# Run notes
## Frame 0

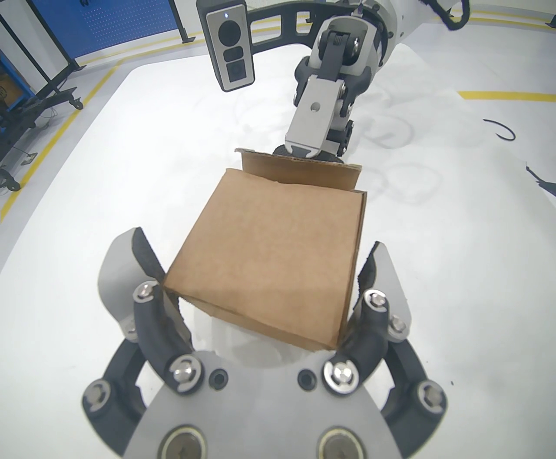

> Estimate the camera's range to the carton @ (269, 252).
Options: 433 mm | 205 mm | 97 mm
97 mm
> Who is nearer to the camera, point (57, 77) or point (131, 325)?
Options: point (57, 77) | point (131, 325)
point (131, 325)
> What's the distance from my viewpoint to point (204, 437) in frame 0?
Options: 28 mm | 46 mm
46 mm
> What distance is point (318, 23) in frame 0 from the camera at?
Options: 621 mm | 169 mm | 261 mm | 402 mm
169 mm
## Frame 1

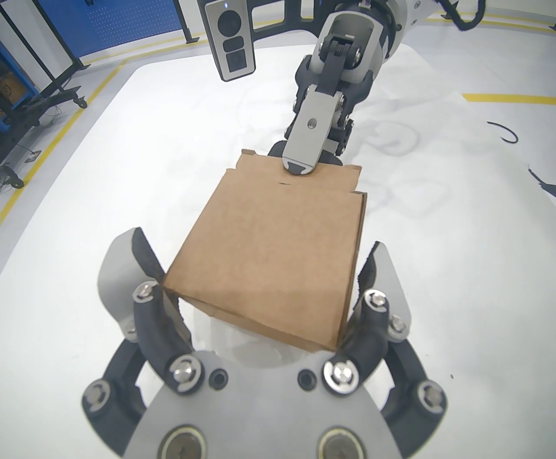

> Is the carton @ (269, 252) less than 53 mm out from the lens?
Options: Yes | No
No
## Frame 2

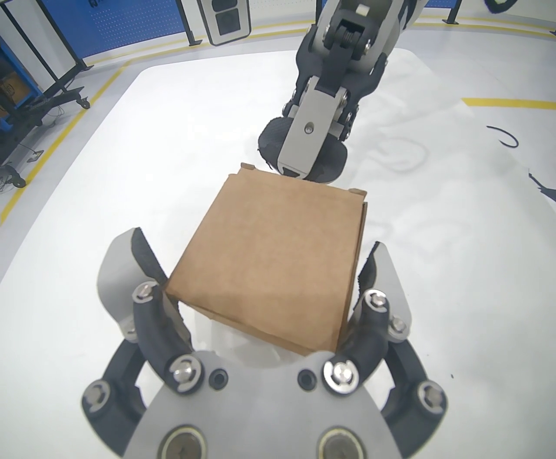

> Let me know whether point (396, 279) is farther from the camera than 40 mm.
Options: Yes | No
Yes
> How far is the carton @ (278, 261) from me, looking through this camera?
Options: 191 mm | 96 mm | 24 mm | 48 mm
96 mm
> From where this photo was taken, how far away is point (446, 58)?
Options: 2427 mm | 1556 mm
1556 mm
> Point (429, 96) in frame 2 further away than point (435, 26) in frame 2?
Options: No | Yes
No
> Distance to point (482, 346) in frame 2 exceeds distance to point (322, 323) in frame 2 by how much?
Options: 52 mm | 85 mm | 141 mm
52 mm
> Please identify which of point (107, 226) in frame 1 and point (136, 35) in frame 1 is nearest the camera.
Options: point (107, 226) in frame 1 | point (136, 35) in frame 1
point (107, 226) in frame 1
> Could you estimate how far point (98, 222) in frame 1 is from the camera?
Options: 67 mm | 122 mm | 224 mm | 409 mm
224 mm
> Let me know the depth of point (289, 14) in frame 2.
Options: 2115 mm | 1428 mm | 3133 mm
2115 mm
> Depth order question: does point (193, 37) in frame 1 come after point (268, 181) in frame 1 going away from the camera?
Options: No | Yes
Yes
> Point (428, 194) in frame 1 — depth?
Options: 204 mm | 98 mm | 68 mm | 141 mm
204 mm
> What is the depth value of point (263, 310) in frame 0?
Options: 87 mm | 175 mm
87 mm
